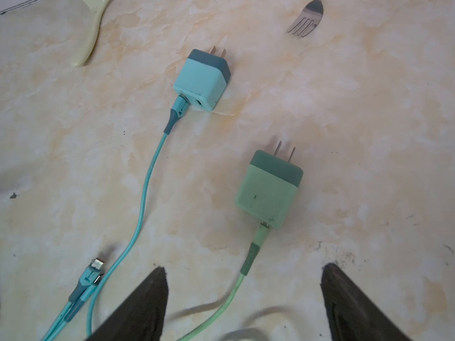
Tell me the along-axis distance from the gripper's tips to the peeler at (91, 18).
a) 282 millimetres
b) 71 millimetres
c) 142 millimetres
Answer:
a
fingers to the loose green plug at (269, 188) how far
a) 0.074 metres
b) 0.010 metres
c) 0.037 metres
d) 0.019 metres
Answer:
a
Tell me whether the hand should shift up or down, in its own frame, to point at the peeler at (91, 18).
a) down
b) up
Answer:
b
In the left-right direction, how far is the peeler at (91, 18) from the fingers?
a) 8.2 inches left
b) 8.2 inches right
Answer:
a
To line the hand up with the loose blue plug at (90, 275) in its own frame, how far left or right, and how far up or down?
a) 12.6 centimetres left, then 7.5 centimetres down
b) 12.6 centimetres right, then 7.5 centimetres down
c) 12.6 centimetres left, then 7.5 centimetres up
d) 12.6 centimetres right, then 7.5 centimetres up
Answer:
a
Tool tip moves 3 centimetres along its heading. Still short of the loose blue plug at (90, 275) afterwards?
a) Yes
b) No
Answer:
a
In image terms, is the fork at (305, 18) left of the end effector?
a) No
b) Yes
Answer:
a
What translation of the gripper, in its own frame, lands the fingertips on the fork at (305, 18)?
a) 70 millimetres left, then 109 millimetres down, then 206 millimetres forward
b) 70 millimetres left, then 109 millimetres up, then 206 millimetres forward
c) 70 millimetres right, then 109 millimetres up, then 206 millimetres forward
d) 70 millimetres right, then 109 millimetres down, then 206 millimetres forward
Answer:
c
